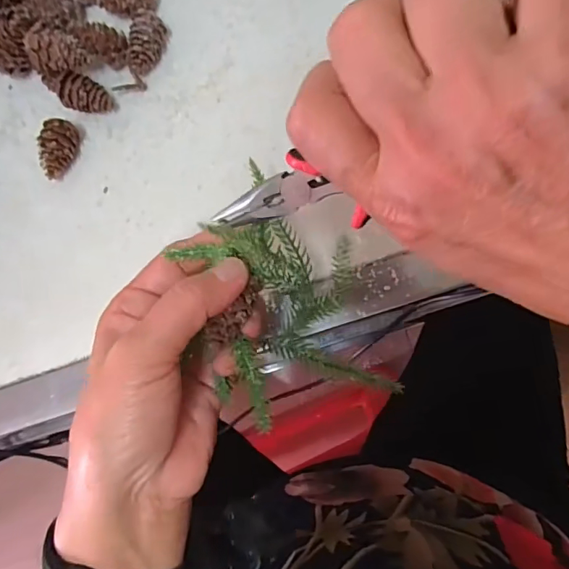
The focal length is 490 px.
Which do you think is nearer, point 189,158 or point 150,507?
point 150,507

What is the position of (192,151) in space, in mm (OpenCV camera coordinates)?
(-59, -84, 313)

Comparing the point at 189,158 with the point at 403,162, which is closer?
the point at 403,162

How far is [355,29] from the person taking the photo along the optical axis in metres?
0.14

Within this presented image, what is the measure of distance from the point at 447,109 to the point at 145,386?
0.14 m

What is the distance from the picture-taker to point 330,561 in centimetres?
25.8

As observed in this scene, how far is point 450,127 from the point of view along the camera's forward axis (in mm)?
134

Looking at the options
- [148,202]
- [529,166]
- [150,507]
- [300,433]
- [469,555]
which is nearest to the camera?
[529,166]

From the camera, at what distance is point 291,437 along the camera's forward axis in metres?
0.75

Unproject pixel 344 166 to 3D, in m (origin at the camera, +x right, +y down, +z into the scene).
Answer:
(0.019, -0.038, 0.161)

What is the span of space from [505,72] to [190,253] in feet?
0.48

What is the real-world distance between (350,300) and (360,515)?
142 millimetres

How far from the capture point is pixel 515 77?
4.82 inches

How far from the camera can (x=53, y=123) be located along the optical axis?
307mm

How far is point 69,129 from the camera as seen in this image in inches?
12.12

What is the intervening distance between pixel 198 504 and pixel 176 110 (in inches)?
14.03

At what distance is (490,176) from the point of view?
0.13 metres

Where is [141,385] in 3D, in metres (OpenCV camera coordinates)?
(-0.055, 0.039, 0.184)

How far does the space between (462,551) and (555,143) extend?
239 millimetres

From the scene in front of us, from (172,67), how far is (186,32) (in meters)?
0.03

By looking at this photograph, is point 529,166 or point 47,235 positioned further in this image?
point 47,235

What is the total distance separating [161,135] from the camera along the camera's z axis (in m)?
0.32

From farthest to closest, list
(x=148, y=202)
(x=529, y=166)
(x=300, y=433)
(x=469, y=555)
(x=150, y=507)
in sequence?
(x=300, y=433), (x=148, y=202), (x=469, y=555), (x=150, y=507), (x=529, y=166)
